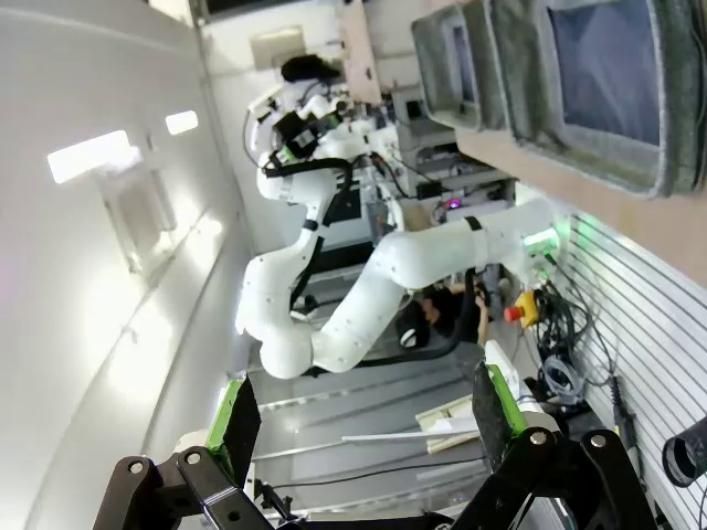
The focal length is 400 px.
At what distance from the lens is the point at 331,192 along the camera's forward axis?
2.840 feet

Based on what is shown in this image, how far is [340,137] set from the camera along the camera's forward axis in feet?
7.012

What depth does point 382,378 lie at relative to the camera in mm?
4200

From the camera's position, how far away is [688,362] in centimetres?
45.8

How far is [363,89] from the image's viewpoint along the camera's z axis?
7.593 ft

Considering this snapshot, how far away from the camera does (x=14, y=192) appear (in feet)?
4.772

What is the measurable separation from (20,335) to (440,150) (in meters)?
2.532

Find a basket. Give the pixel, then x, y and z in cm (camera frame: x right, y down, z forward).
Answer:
(530, 99), at (24.7, -24.1, 48.0)

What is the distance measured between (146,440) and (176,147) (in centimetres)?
275.8

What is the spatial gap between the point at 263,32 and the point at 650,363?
5585 millimetres

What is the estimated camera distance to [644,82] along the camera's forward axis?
29.8cm

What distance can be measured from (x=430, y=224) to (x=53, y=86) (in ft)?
8.685

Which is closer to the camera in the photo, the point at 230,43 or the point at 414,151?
the point at 414,151

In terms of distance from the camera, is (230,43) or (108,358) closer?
(108,358)

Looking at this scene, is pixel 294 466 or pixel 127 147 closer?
pixel 127 147

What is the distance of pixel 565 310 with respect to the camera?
2.700 feet

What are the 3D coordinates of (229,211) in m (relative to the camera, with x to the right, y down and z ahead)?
(-1.514, -0.804, 4.869)

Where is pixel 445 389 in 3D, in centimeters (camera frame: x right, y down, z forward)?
(97.0, 115.4, 392.8)
